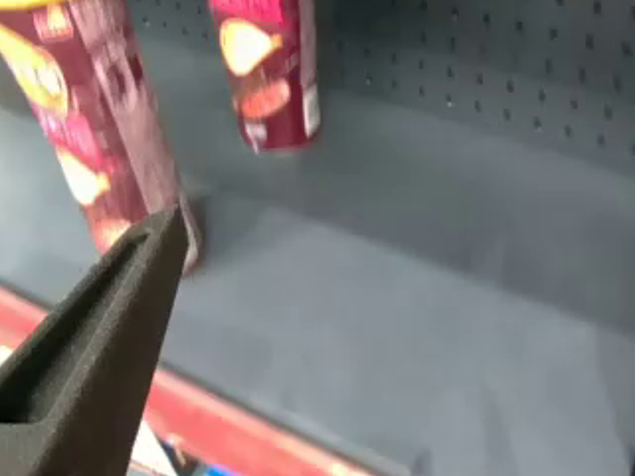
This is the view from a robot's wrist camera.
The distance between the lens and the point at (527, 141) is 49.7 cm.
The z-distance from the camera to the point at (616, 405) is 35.1 cm.
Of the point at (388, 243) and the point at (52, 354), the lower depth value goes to the point at (52, 354).
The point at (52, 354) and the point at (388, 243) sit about 36.7 cm from each other.
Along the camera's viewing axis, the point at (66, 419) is 8.0 cm out.
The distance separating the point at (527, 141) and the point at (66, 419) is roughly 47.1 cm.
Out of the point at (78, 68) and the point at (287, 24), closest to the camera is the point at (78, 68).
